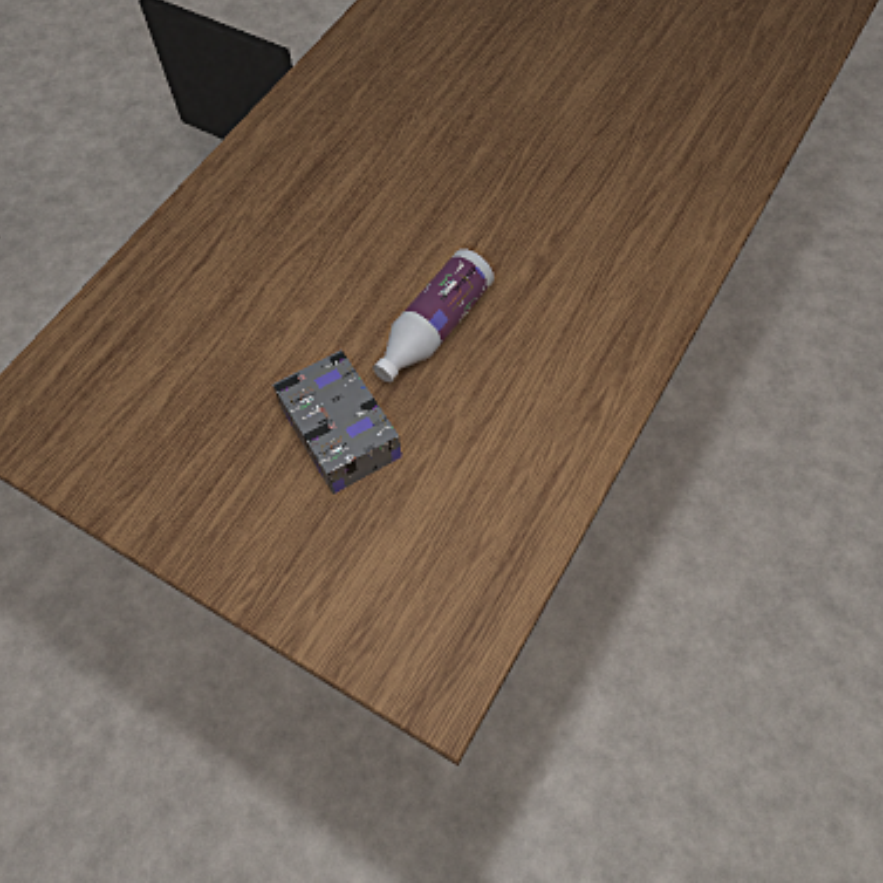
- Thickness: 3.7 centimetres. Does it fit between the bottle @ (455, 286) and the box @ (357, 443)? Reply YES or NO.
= NO
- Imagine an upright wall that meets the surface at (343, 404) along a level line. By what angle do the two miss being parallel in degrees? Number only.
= 90
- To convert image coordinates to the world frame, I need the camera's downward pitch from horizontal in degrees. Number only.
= 62
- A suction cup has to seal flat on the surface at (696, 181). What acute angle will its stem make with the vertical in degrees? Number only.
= 0
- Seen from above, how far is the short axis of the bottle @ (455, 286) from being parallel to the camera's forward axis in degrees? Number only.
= 55
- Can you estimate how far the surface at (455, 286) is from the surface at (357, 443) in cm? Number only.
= 25.5
